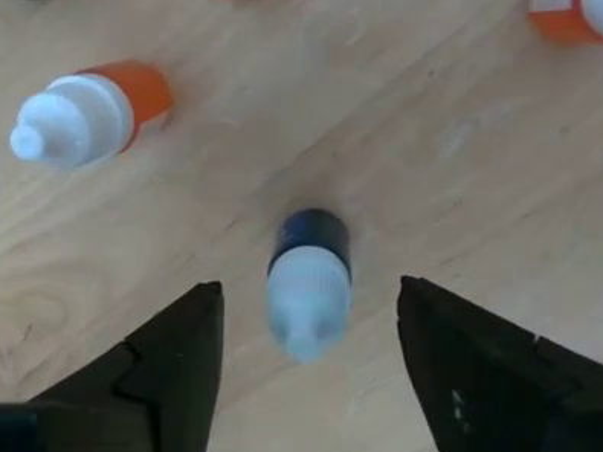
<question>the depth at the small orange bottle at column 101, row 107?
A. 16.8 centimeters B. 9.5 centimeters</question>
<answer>B.</answer>
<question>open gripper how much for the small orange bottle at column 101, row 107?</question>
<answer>1.7 centimeters.</answer>
